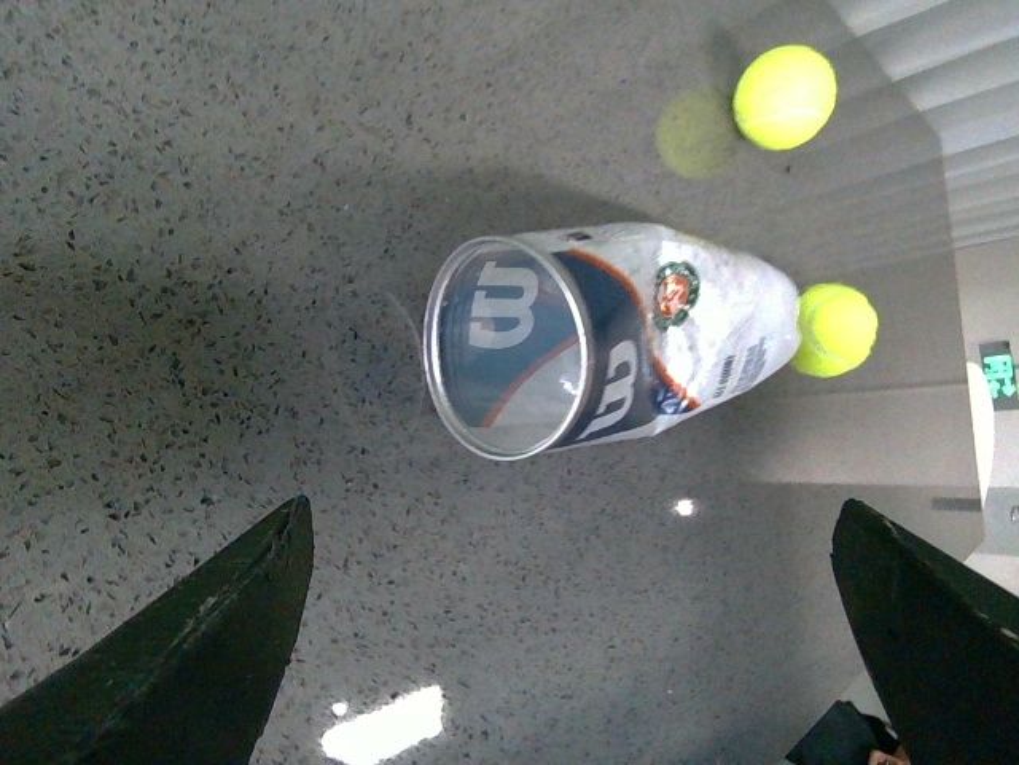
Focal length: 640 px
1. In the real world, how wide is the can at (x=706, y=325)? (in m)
~0.076 meters
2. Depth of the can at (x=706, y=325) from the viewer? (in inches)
~9.7 inches
